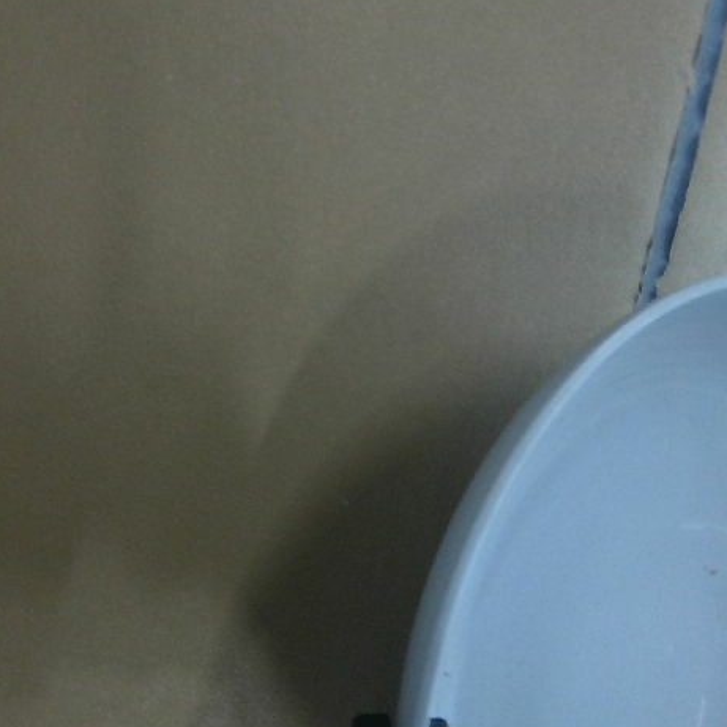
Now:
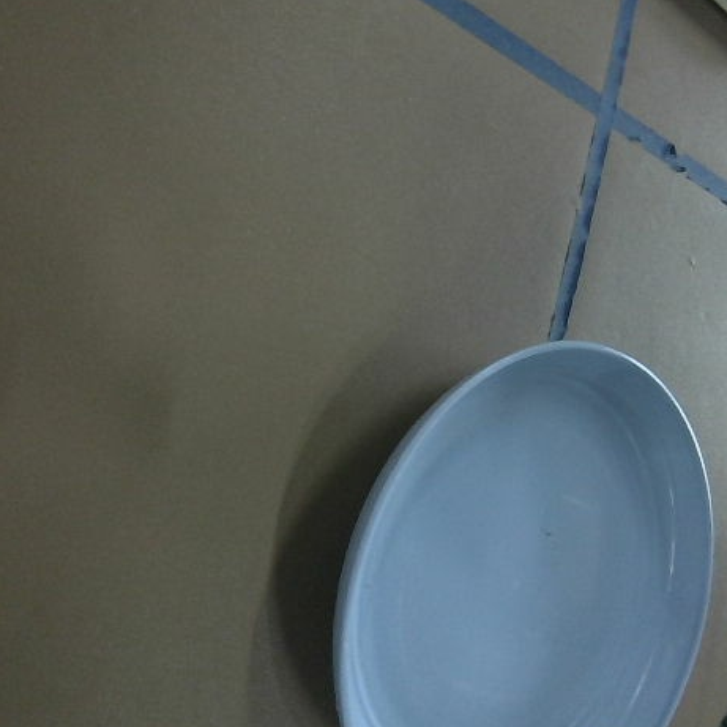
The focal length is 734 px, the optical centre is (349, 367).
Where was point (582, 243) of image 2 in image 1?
[694, 137]
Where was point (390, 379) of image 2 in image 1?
[403, 327]
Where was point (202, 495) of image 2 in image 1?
[92, 504]
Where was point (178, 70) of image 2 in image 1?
out of view
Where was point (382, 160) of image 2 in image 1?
out of view
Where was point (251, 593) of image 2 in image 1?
[179, 652]
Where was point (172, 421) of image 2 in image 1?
[37, 386]
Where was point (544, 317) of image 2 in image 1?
[637, 243]
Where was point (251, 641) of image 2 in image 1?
[179, 723]
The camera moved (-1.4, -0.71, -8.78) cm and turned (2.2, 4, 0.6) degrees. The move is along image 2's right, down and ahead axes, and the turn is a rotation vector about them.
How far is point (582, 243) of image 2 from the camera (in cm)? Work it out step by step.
Same point in image 1: (694, 137)
Lens distortion: small
Without the rotation = (694, 137) rotated by (-2.2, -4, -0.6) degrees = (628, 171)
Shift in y = 171 - 243 = -72 px
Pixels from centre = 171 - 367 = -196 px
Depth = (focal length * move down - pixels from centre * move ahead) / shift = (734 * (-0.71) - (-196) * (-8.78)) / (-72) = (-521.14 - 1720.88) / (-72) = -2242.02 / (-72) = 31.1 cm
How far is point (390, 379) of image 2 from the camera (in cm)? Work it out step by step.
Same point in image 1: (403, 327)
Lens distortion: small
Without the rotation = (403, 327) rotated by (-2.2, -4, -0.6) degrees = (351, 355)
Shift in x = 351 - 390 = -39 px
Pixels from centre = 351 - 349 = 2 px
Depth = (focal length * move right - pixels from centre * move ahead) / shift = (734 * (-1.4) - 2 * (-8.78)) / (-39) = (-1027.6 - (-17.56)) / (-39) = -1010.04 / (-39) = 25.9 cm
